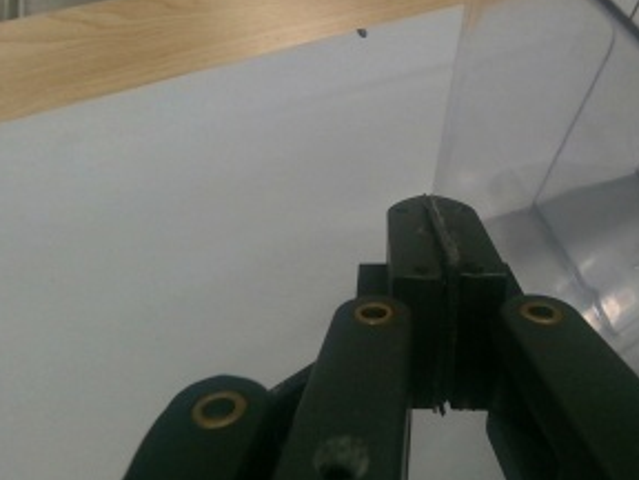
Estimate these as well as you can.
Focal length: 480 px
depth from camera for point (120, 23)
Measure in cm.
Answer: 25.8
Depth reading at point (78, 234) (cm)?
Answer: 16.6
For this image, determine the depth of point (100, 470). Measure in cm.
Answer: 12.7
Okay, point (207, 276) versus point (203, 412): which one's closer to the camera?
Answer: point (203, 412)
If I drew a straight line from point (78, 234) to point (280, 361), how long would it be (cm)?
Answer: 8.1
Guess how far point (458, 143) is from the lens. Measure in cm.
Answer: 17.4
